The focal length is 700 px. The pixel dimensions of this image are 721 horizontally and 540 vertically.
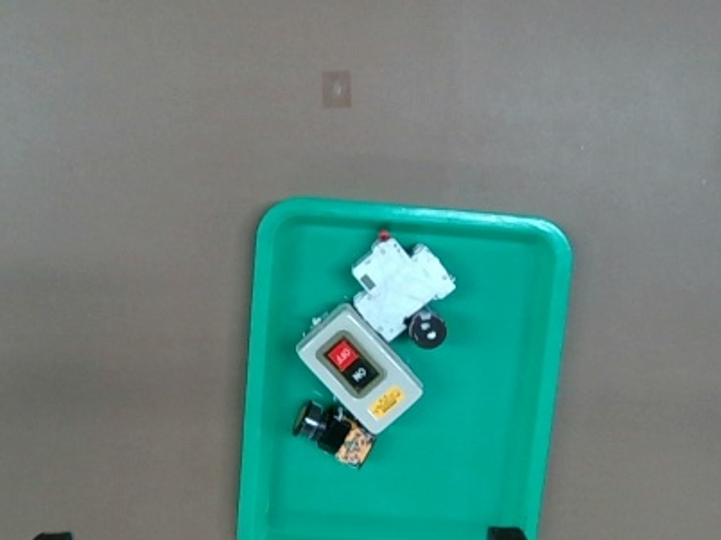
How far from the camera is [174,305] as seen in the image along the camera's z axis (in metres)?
0.601

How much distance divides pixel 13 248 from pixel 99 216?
81 mm

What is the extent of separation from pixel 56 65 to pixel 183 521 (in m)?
0.416

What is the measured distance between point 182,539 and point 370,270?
1.010 feet

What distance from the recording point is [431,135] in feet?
1.953

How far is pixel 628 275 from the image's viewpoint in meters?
0.622

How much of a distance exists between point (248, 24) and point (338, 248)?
0.658ft

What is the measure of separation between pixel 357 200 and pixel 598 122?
21.5cm

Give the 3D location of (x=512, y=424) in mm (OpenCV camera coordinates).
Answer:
(135, 138, 627)

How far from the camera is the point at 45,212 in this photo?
58.4 cm

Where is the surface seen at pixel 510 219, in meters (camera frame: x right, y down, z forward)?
(0.125, -0.042, 0.590)

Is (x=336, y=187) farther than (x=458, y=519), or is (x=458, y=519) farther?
(x=458, y=519)

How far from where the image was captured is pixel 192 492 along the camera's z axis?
2.047 feet

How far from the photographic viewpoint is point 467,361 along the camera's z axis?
0.619 meters

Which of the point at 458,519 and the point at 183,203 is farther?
the point at 458,519

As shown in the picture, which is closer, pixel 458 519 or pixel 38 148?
pixel 38 148

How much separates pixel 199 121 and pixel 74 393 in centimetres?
26.6

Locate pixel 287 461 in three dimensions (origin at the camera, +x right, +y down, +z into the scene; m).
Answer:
(-0.066, 0.173, 0.622)

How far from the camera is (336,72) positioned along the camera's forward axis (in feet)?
1.914

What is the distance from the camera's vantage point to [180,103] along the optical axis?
579mm

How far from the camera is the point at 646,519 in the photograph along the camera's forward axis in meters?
0.653
